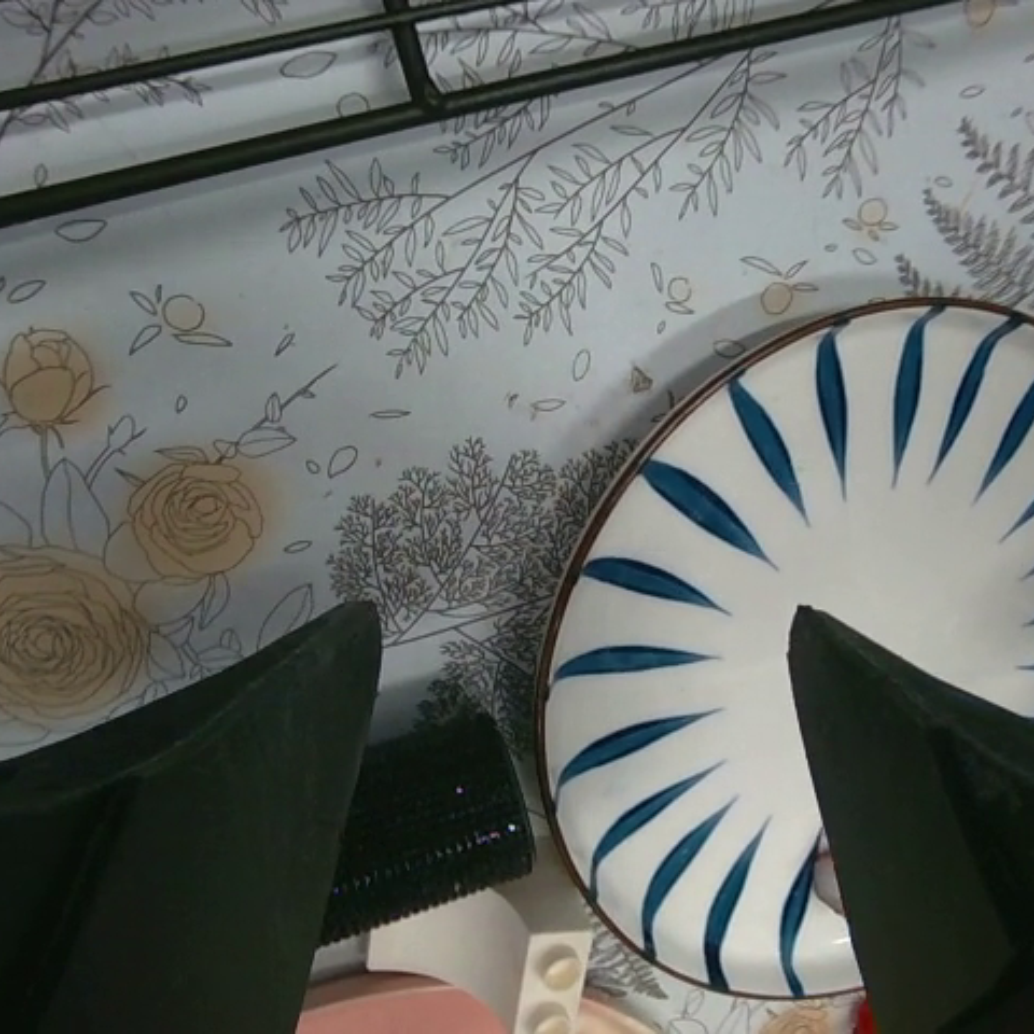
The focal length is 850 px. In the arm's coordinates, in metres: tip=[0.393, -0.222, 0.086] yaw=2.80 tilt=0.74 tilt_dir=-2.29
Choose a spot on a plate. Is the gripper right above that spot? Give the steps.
Plate: at (927, 472)
Where the gripper would land: (506, 549)
Offset right in the picture ~ 0.116 m
Offset up in the picture ~ 0.016 m
Picture right, in the arm's axes = (cos(yaw), sin(yaw)) = (cos(2.80), sin(2.80)) = (-0.942, 0.335)
Picture up, in the arm's axes = (-sin(yaw), cos(yaw)) = (-0.335, -0.942)
Move = offset right * picture right + offset up * picture up = 0.116 * (-0.942, 0.335) + 0.016 * (-0.335, -0.942) = (-0.115, 0.024) m
Goal = tip + move = (0.393, -0.222) + (-0.115, 0.024) = (0.278, -0.198) m
Length of the move = sqrt((-0.115)**2 + 0.024**2) = 0.117 m
Lined up (within 0.02 m)? 0.117 >= 0.02, so no
